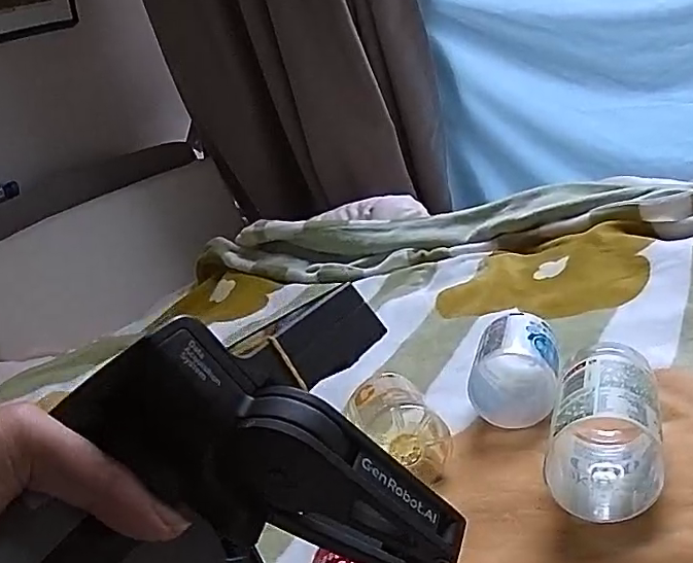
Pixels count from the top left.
Query: hey which is further back, the spot at (448,479) or the spot at (292,169)
Reply in plain English.
Result: For the spot at (448,479) versus the spot at (292,169), the deeper object is the spot at (292,169).
Query: Give me the range from the camera to the spot at (63,161). Reply in plain English.
Result: The spot at (63,161) sits 129.9 centimetres from the camera.
Query: Say which is more distant from the camera: the spot at (360,445) or the spot at (292,97). Reply in plain English.
Result: Between the spot at (360,445) and the spot at (292,97), the one lying at greater depth is the spot at (292,97).
Query: Is the separation between the spot at (519,220) and the camera under 200 centimetres? (Y/N)
Result: Y
Query: How far off is the spot at (11,268) from whoever took this picture? Reply in plain English.
Result: Measured from the camera, the spot at (11,268) is 102.3 centimetres away.
